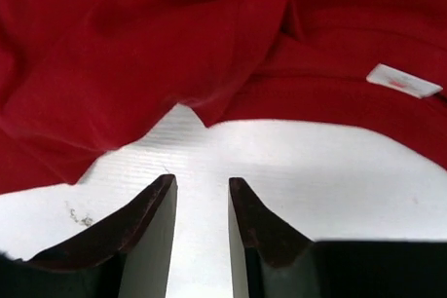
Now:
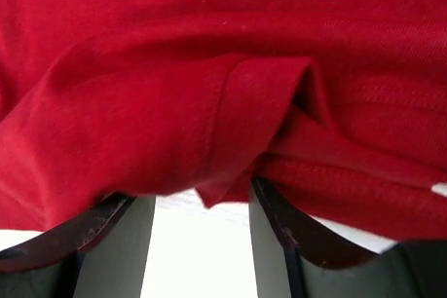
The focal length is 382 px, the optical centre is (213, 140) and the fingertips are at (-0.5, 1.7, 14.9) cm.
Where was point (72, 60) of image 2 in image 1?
[103, 12]
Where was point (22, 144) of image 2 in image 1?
[78, 79]
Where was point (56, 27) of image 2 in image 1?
out of view
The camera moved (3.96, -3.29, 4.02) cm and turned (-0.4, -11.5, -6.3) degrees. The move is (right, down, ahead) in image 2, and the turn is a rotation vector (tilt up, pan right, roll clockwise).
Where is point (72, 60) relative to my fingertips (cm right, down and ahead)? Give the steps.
In image 1: (103, 12)
Lens distortion: small
Corrected for the turn = (103, 12) rotated by (0.4, 11.5, 6.3) degrees = (196, 6)
Parallax in x = 196 - 72 = 124 px
Pixels from centre = 196 - 213 = -17 px
Depth = (focal length * move right - pixels from centre * move ahead) / parallax = (382 * 3.96 - (-17) * 4.02) / 124 = (1512.72 - (-68.34)) / 124 = 1581.06 / 124 = 12.8 cm
Right of the camera = (x - centre x) * depth / focal length = (72 - 213) * 12.8 / 382 = -4.7 cm
Down from the camera = (y - centre y) * depth / focal length = (60 - 140) * 12.8 / 382 = -2.7 cm
Offset = (right, down, depth) - fingertips = (-4.7, -2.7, 12.8) - (-0.5, 1.7, 14.9) = (-4.2, -4.4, -2.1) cm
Between the fingers? no
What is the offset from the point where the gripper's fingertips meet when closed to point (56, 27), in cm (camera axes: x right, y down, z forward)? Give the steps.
In image 1: out of view, so can't triangulate
Estimated depth: about 16.5 cm
Right of the camera = (x - centre x) * depth / focal length = (56 - 213) * 16.5 / 382 = -6.8 cm
Down from the camera = (y - centre y) * depth / focal length = (27 - 140) * 16.5 / 382 = -4.9 cm
Offset = (right, down, depth) - fingertips = (-6.8, -4.9, 16.5) - (-0.5, 1.7, 14.9) = (-6.3, -6.6, 1.6) cm
Between the fingers? no
